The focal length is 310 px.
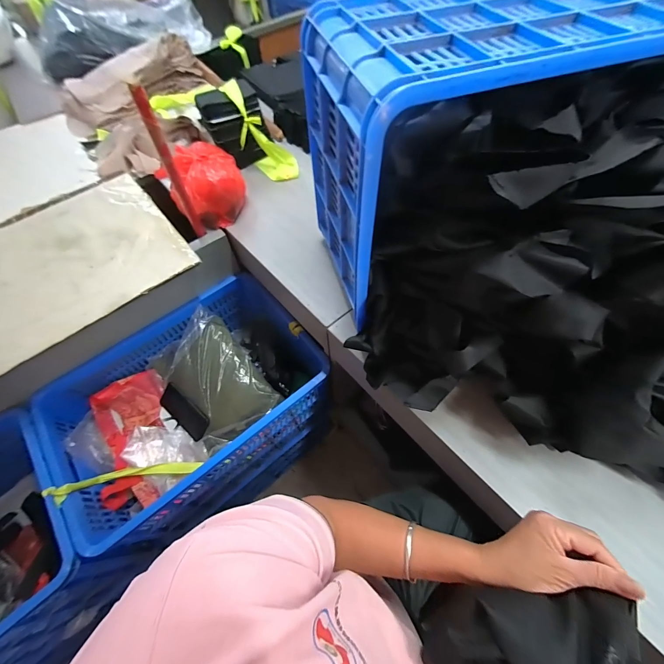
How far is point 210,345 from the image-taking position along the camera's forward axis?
83.2 cm

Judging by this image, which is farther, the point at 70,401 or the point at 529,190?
the point at 70,401

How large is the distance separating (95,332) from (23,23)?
1.92 metres

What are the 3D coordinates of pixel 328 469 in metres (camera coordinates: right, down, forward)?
(-0.014, 0.516, 1.165)

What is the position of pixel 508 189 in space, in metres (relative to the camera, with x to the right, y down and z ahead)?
(0.172, -0.139, 0.301)

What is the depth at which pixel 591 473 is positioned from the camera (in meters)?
0.48

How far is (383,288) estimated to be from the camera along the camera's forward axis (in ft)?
1.60

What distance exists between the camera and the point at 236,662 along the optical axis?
6.05 inches

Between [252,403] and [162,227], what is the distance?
0.50 meters

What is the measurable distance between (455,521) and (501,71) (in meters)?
0.64

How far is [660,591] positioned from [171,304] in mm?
1043

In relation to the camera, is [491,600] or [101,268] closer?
[491,600]

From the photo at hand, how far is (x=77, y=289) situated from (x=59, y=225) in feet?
0.84

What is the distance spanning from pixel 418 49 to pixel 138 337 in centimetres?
82.4

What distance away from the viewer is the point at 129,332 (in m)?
0.78

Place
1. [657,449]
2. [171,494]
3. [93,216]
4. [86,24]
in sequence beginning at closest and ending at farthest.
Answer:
1. [657,449]
2. [171,494]
3. [93,216]
4. [86,24]

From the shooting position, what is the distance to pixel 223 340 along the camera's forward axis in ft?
2.78

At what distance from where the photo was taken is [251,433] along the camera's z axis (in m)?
0.68

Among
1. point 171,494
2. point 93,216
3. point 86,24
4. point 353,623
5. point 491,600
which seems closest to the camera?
point 353,623

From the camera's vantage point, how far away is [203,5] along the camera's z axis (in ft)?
6.41

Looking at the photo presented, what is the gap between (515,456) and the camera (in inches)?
19.51

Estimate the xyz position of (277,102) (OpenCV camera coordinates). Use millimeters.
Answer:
(-160, -675, 908)

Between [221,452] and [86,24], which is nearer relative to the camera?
[221,452]
